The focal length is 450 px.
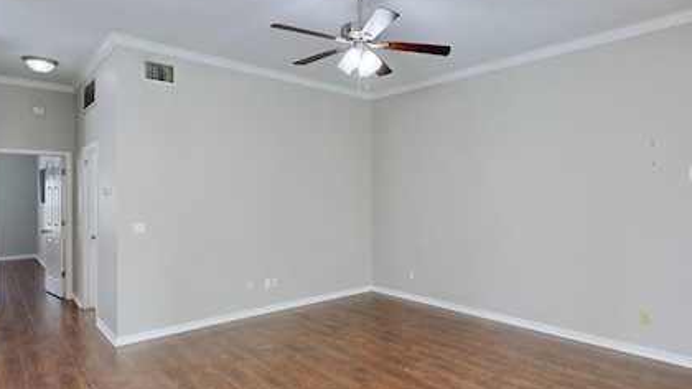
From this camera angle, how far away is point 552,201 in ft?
14.6

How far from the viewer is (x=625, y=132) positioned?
12.9ft

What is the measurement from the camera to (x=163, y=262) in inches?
188

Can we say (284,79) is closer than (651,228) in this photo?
No

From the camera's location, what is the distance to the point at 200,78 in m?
5.01

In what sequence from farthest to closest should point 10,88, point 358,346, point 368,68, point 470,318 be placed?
point 10,88
point 470,318
point 358,346
point 368,68

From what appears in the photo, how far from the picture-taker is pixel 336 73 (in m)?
5.60

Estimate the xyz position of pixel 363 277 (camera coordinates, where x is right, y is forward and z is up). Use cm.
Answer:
(27, 653, -120)

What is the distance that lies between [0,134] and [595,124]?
270 inches

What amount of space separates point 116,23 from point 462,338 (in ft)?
14.1

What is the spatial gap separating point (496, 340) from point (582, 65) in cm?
278

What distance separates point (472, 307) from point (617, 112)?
8.57ft

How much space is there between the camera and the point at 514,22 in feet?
12.5

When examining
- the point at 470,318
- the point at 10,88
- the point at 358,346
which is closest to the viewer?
the point at 358,346

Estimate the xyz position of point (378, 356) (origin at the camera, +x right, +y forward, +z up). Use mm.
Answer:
(294, 3995, -1430)

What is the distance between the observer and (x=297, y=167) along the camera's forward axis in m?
5.85

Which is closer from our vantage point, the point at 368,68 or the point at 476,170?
the point at 368,68

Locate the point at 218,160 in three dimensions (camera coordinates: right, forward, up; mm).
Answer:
(-1404, 5153, 378)

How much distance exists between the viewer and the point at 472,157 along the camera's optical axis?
5.24m

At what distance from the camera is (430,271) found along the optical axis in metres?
5.75

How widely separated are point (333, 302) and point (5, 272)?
661 centimetres

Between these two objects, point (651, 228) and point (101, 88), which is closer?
point (651, 228)

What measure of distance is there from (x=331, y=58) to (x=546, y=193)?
106 inches
